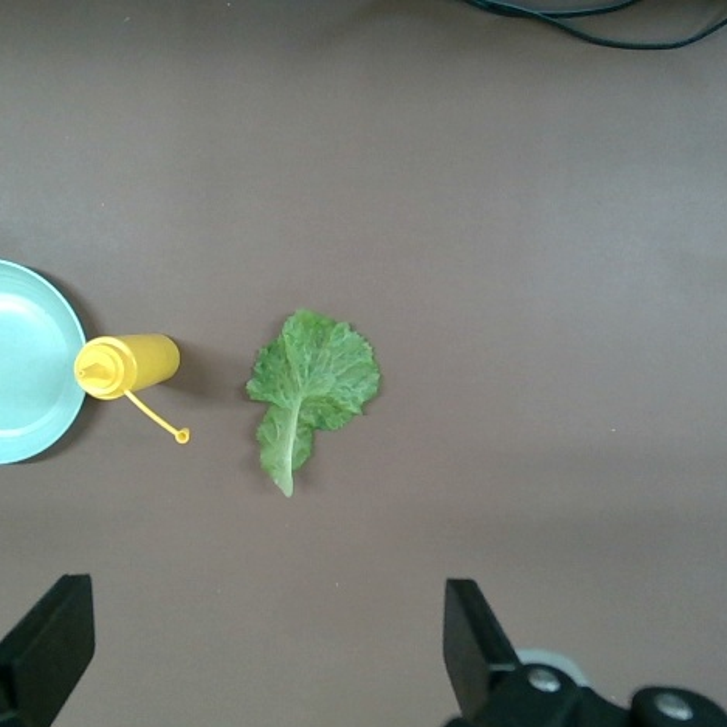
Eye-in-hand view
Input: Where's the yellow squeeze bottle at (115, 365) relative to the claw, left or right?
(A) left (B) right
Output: A
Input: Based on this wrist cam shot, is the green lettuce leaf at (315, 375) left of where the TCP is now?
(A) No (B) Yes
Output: A
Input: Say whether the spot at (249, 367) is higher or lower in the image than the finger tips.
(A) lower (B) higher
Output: B
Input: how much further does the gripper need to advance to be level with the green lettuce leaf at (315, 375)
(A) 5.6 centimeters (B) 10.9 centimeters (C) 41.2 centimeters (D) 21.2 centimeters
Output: C
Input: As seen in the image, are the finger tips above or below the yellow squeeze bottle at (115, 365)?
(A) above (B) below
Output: B
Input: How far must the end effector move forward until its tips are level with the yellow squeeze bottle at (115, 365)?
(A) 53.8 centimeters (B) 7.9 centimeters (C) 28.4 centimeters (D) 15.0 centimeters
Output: C
